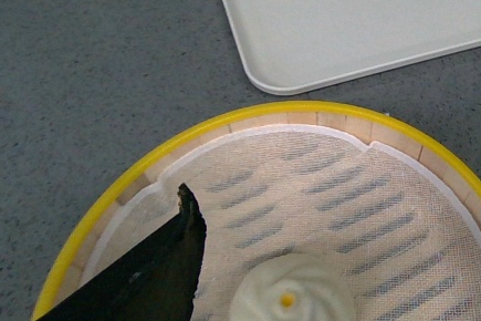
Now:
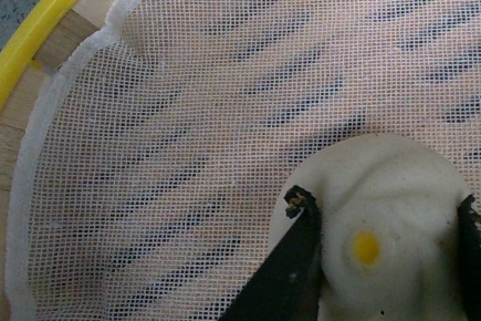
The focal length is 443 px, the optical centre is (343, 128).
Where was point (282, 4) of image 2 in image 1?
[255, 179]
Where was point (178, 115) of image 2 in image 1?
hidden
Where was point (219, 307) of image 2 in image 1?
out of view
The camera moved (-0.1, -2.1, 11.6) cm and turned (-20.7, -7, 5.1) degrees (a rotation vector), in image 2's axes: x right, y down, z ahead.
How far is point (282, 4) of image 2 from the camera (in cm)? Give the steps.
Same point in image 1: (255, 179)
Lens distortion: small
With the camera's turn undone = (255, 179) rotated by (20.7, 7, -5.1) degrees = (307, 22)
Disparity in x = 307 - 282 = 25 px
Pixels from centre = 307 - 343 = -36 px
Depth = (focal length × move right - pixels from centre × move ahead) / disparity = (443 × (-0.1) - (-36) × 11.6) / 25 = (-44.3 - (-417.6)) / 25 = 373.3 / 25 = 14.9 cm
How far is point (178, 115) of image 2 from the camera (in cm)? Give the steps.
Same point in image 1: hidden, so can't triangulate
Estimated depth ≈ 14.6 cm
